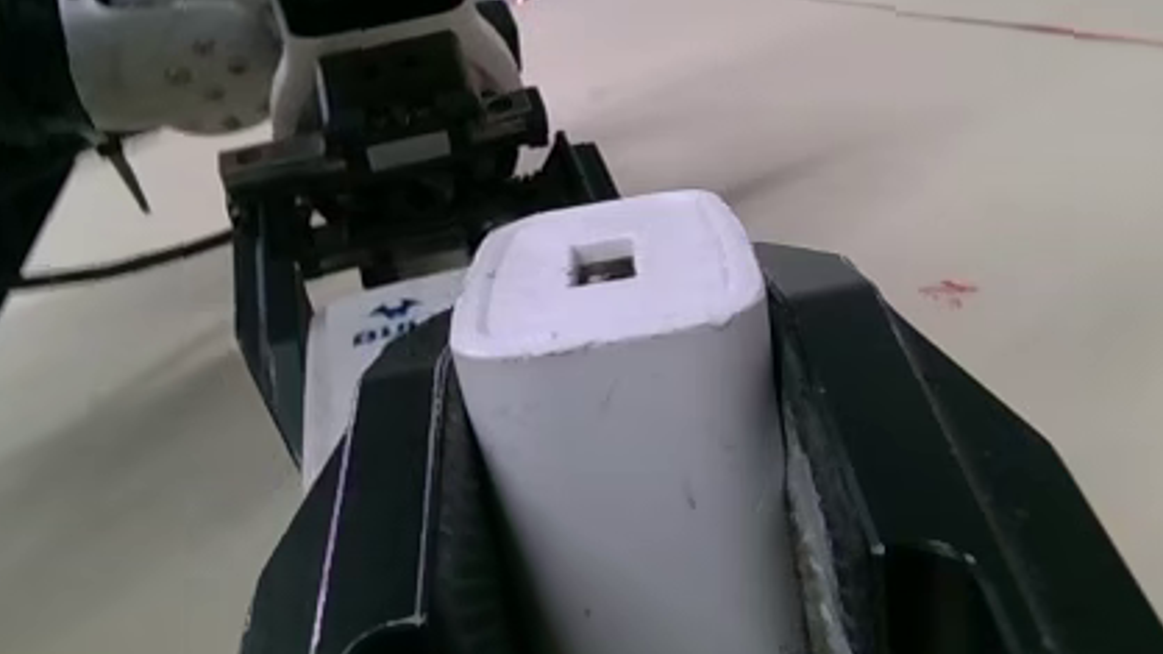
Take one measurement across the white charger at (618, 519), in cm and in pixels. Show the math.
Physical size ~ 1.9 cm
Opposite edges: (514, 537), (783, 491)
Size in the image = sqrt((783 - 514)**2 + (537 - 491)**2) = 273 px
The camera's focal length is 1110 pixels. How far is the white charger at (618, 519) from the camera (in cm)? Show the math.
Distance from the camera = focal length * physical size / size in the image = 1110 * 1.9 / 273 = 7.7 cm
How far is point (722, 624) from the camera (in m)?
0.076
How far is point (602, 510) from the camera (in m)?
0.074
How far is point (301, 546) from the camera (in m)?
0.067
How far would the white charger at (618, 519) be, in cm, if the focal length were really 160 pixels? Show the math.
Distance from the camera = focal length * physical size / size in the image = 160 * 1.9 / 273 = 1.1 cm
